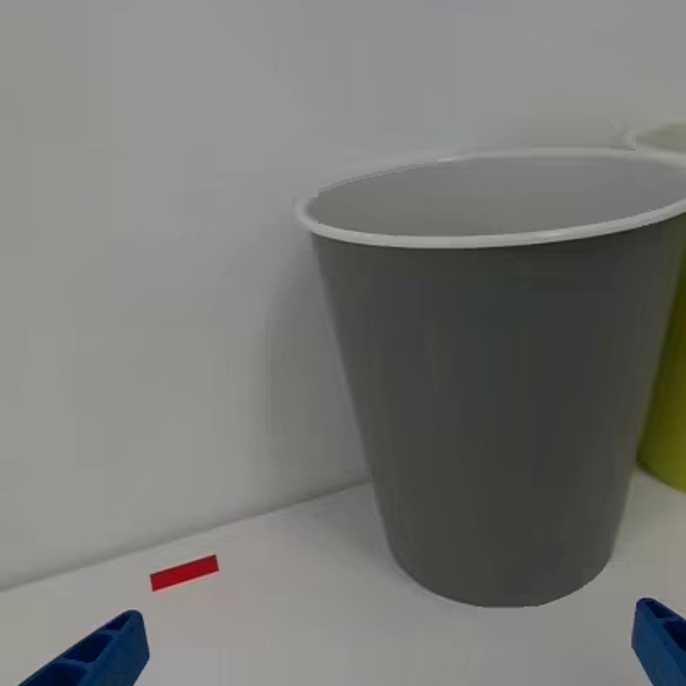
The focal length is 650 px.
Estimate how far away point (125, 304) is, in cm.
39.6
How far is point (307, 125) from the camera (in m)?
0.39
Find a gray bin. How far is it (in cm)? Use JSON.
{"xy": [499, 401], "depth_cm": 31.0}
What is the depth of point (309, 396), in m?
0.47
